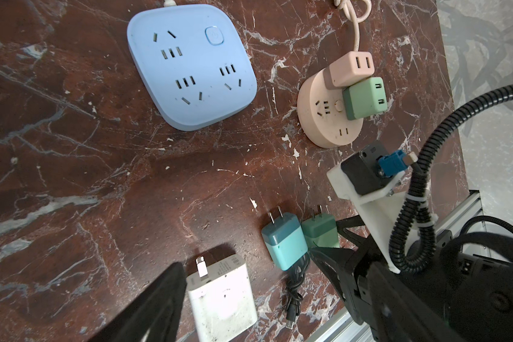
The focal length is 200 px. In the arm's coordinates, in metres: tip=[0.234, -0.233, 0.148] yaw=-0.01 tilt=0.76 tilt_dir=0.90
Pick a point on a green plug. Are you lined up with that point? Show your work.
Green plug: at (364, 96)
Going straight down, the gripper lands at: (209, 225)
Error right in the picture ≈ 0.167 m
Error up in the picture ≈ 0.140 m
Picture right, in the arm's axes = (cos(yaw), sin(yaw)) = (cos(-0.01), sin(-0.01)) = (1.000, -0.010)
Picture up, in the arm's axes = (-sin(yaw), cos(yaw)) = (0.010, 1.000)
Move = error right × picture right + error up × picture up = 0.167 × (1.000, -0.010) + 0.140 × (0.010, 1.000) = (0.168, 0.138) m
New position = tip + move = (0.234, -0.233) + (0.168, 0.138) = (0.402, -0.095) m
Length of the move = √(0.168² + 0.138²) = 0.217 m
Lined up (within 0.02 m)? 0.217 ≥ 0.02, so no
